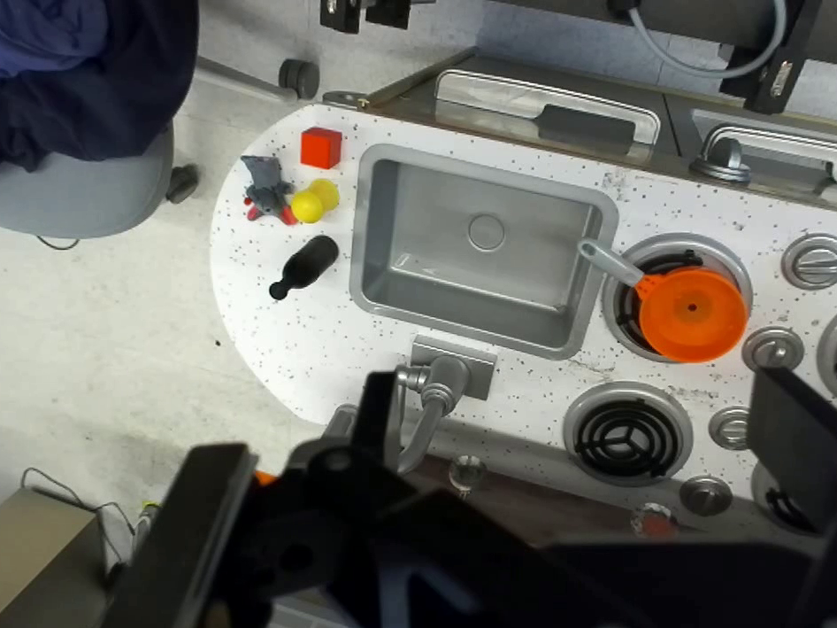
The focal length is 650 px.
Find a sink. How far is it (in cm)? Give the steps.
Position in the image: (487, 232)
Endpoints: (355, 226), (600, 280)
Apparent size = sqrt((600 - 355)^2 + (280 - 226)^2) = 251 px
True size ≈ 25.0 cm
Distance = focal length * true size / apparent size = 650 * 25.0 / 251 = 64.7 cm
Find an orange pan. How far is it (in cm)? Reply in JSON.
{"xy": [692, 314], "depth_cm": 59.3}
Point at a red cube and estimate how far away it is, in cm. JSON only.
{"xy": [322, 148], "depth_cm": 59.8}
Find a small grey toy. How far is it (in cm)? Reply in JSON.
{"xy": [264, 189], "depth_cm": 63.1}
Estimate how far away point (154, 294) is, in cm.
144.2
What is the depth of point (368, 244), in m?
0.67
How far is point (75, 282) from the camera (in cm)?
147.9
